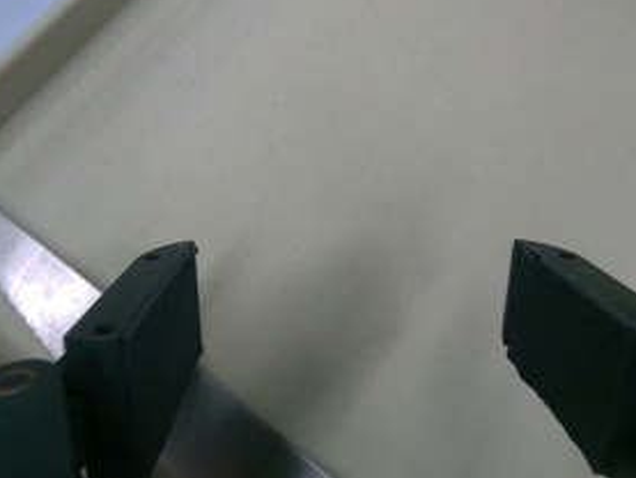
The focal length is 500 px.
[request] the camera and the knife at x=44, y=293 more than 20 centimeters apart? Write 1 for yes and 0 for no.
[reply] 0
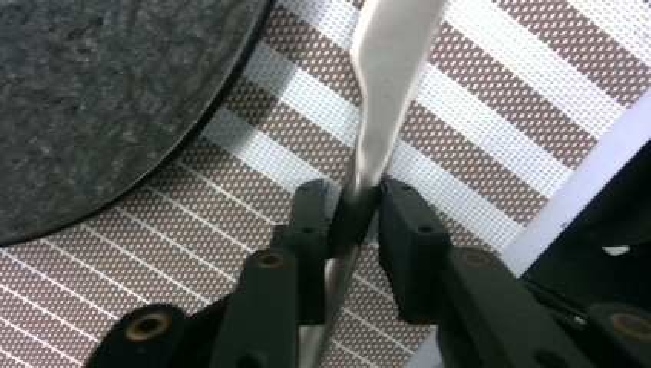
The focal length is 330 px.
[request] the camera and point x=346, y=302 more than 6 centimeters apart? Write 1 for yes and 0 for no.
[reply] 1
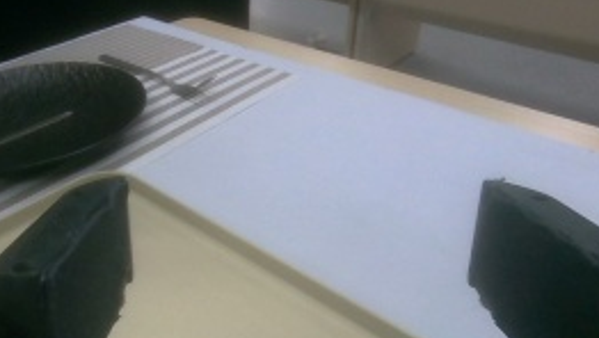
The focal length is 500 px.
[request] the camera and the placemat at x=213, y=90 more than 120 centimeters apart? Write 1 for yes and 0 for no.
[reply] 0
